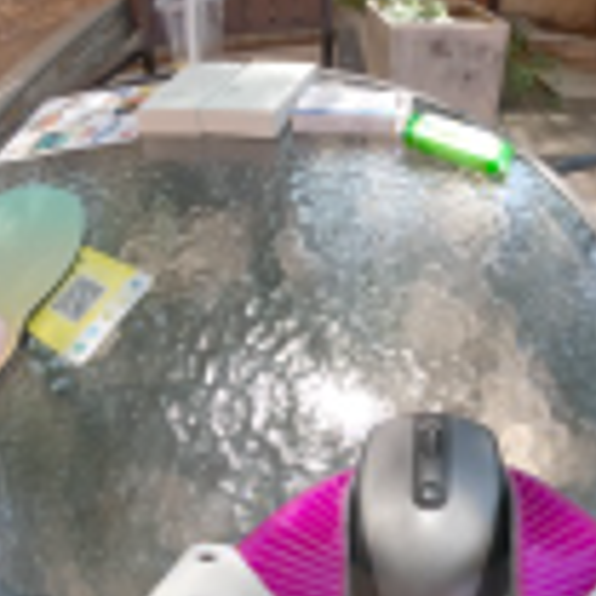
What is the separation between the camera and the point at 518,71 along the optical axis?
7.064 feet

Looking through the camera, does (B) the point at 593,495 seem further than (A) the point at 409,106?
No

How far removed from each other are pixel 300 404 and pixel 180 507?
0.266 feet

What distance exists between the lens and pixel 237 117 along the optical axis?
1.434 feet

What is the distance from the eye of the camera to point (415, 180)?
0.377 metres

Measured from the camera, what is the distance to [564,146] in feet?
5.926

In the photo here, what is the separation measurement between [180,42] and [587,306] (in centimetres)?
51.5

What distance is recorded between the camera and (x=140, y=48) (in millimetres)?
1094

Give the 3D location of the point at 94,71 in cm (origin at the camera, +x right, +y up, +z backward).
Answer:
(-116.9, 116.9, -233.5)

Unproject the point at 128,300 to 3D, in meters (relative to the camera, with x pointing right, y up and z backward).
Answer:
(-0.112, -0.002, -0.315)

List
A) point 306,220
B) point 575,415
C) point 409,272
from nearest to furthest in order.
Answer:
point 575,415, point 409,272, point 306,220

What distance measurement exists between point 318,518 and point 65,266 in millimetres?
297

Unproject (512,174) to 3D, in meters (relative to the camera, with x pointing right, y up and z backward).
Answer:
(0.171, 0.102, -0.373)

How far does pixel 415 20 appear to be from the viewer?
149.2cm

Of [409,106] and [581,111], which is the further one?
[581,111]

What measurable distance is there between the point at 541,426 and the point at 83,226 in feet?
1.162

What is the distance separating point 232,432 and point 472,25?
164.9 centimetres

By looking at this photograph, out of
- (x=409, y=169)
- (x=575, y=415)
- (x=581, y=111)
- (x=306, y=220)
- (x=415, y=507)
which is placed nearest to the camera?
(x=415, y=507)

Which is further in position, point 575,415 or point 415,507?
point 575,415

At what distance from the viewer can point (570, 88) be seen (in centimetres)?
224.5

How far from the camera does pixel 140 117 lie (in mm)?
464

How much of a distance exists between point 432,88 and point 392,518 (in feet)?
5.676

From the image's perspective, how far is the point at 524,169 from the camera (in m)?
0.378
